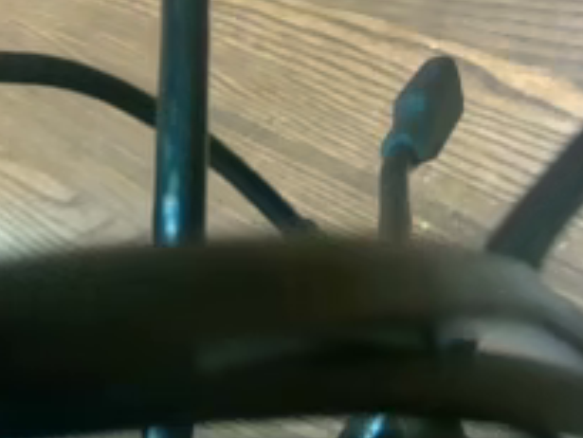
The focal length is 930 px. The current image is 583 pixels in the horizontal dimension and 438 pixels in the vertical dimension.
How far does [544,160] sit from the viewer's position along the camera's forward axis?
0.438 meters

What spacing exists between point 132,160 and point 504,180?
0.245m

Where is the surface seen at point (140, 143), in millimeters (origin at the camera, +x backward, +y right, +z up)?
(-592, -98, 49)

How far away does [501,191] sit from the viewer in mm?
447

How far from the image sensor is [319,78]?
1.693 feet

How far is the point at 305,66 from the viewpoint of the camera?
52.2cm

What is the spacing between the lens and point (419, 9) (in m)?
0.486

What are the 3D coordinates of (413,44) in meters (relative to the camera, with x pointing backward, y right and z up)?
(-0.485, 0.057, 0.086)

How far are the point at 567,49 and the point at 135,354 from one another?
415mm

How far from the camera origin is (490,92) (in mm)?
459

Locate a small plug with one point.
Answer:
[419,100]

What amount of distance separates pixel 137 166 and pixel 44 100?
117 mm

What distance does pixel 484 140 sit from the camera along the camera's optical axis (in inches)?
17.95

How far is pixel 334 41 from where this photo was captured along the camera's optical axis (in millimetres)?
513
